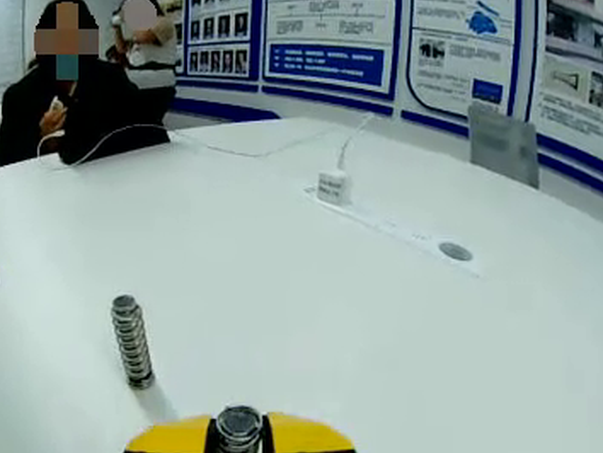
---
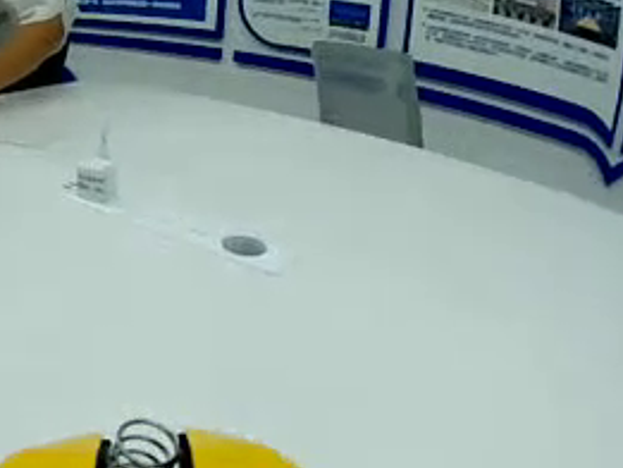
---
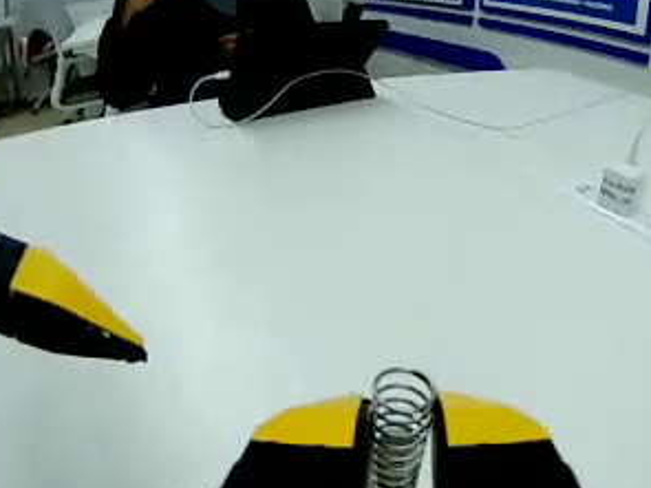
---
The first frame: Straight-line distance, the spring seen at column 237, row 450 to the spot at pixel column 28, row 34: 488.1cm.
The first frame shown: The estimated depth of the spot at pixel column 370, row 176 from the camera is 60.3cm.
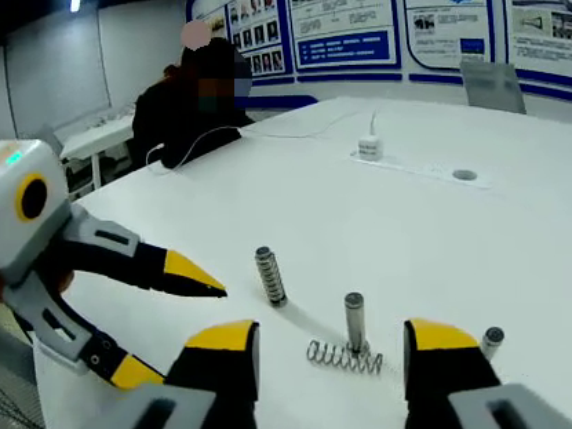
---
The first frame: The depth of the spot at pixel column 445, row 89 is 189.5cm.
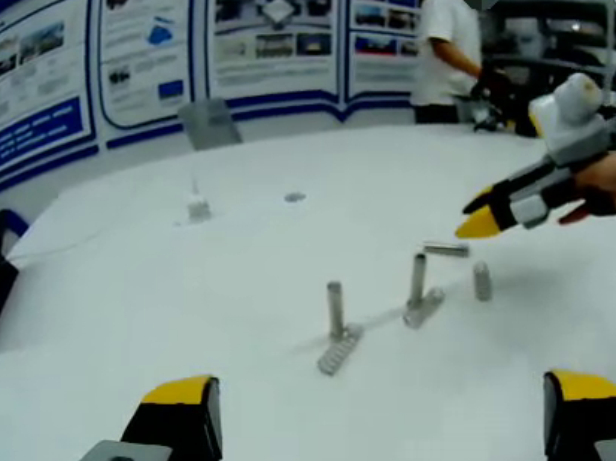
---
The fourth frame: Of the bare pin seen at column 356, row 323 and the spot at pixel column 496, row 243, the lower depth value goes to the bare pin seen at column 356, row 323.
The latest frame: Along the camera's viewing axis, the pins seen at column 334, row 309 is 25.4cm out.
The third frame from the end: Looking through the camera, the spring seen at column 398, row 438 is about 11.4cm away.
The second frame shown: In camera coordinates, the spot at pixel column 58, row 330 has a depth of 29.4cm.
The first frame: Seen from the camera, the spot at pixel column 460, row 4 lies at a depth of 162.5cm.
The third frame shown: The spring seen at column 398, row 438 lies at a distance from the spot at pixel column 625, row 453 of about 13.0cm.
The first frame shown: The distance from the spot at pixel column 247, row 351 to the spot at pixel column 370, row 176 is 45.1cm.
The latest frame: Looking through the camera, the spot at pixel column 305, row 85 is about 213.8cm away.
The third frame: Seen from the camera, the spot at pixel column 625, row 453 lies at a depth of 16.1cm.
